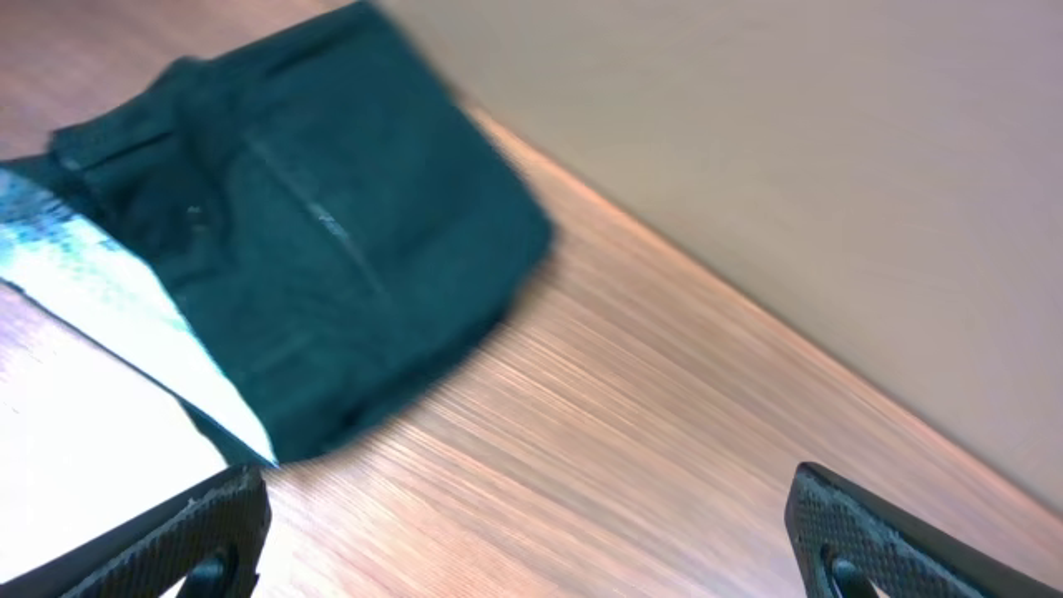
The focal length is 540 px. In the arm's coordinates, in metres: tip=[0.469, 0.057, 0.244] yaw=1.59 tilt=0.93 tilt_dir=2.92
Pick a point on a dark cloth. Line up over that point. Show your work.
Dark cloth: at (329, 218)
Spot straight below the gripper: (394, 530)
Offset right in the picture: about -0.063 m
Offset up in the picture: about 0.175 m
Picture right, in the arm's axes = (cos(yaw), sin(yaw)) = (cos(1.59), sin(1.59)) = (-0.019, 1.000)
Picture up, in the arm's axes = (-sin(yaw), cos(yaw)) = (-1.000, -0.019)
Move = offset right * picture right + offset up * picture up = -0.063 * (-0.019, 1.000) + 0.175 * (-1.000, -0.019) = (-0.174, -0.066) m
Target = tip + move = (0.469, 0.057) + (-0.174, -0.066) = (0.295, -0.009) m
Length of the move = sqrt((-0.174)^2 + (-0.066)^2) = 0.186 m
Lined up to begin with (within 0.02 m)? 0.186 >= 0.02, so no
